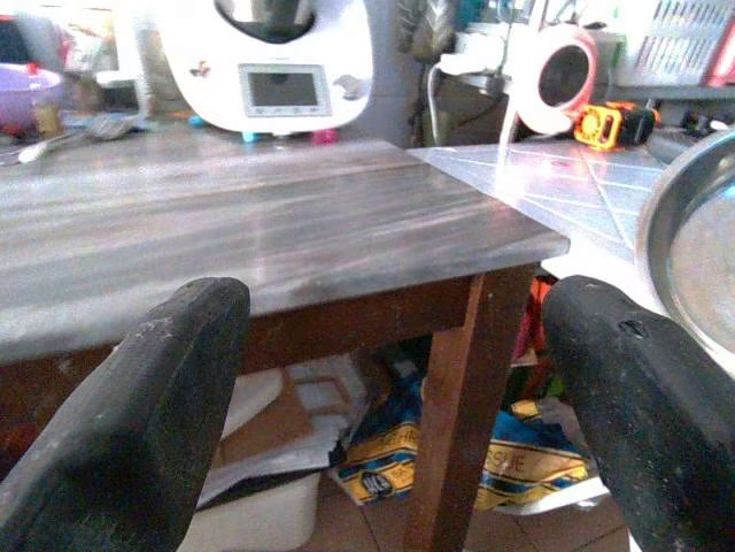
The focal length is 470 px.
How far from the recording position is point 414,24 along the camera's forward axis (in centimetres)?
85.3

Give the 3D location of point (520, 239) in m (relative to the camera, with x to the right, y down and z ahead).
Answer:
(0.126, -0.030, 0.396)

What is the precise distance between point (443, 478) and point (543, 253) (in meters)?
0.304

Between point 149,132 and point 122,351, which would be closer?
point 122,351

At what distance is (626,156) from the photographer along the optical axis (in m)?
0.704

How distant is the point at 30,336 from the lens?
255 millimetres

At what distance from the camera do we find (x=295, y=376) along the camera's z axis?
873 millimetres

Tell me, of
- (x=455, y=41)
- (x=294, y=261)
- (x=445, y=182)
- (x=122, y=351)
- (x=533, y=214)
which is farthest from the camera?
(x=455, y=41)

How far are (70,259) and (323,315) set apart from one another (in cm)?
17.8

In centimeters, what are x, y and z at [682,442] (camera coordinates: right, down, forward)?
(4.0, 2.2, 6.0)

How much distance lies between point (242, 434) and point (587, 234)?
598mm

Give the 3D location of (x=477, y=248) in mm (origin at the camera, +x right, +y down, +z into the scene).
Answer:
(84, -21, 375)

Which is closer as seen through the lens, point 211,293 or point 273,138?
point 211,293

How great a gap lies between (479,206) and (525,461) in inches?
20.47

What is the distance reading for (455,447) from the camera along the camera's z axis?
1.710ft

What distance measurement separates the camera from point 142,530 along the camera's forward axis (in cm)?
6.2

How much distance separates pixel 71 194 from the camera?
429mm

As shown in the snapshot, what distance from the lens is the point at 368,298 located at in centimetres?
35.3

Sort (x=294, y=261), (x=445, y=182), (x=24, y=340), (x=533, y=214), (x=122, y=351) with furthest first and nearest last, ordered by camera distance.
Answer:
(x=445, y=182)
(x=533, y=214)
(x=294, y=261)
(x=24, y=340)
(x=122, y=351)

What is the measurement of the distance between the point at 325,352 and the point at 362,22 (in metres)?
0.561

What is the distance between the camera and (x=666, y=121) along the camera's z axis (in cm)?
88.8

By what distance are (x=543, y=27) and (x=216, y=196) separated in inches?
22.08

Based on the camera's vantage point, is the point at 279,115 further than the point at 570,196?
Yes
